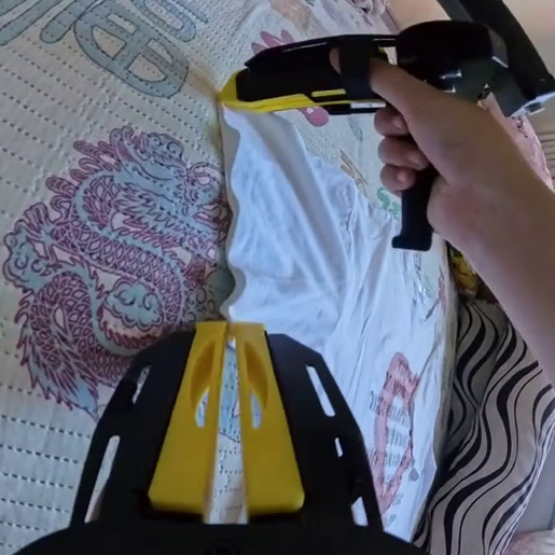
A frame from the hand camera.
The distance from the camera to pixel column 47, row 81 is 10.3 cm.
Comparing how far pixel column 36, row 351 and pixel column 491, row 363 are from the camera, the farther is pixel column 491, row 363.
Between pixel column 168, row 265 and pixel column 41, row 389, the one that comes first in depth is pixel column 41, row 389.
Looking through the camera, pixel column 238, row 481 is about 15.7 cm away.
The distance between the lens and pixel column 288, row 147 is 23.9 cm.
